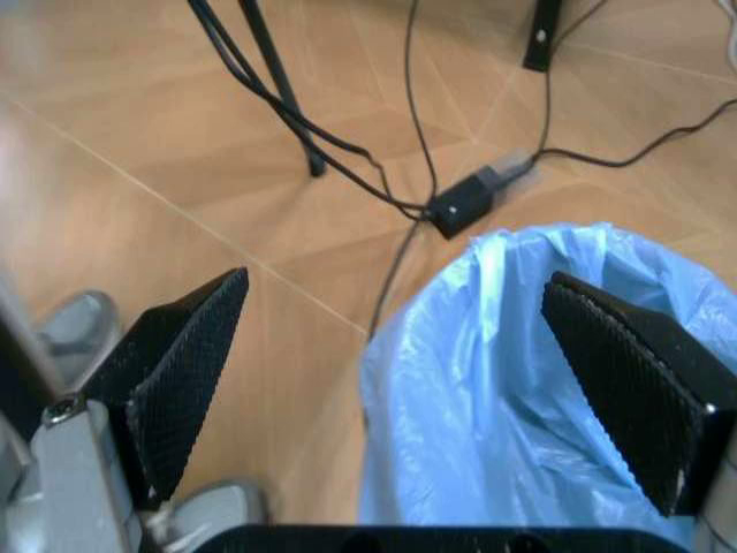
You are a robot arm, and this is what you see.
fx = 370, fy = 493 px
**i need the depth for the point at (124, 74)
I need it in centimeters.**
approximately 90.4cm

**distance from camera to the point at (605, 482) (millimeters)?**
approximately 279mm

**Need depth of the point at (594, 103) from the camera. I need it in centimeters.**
approximately 74.4cm

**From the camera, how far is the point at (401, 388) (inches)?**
approximately 8.1in

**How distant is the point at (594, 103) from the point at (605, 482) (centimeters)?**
approximately 66.1cm

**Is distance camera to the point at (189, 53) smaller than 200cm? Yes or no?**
yes

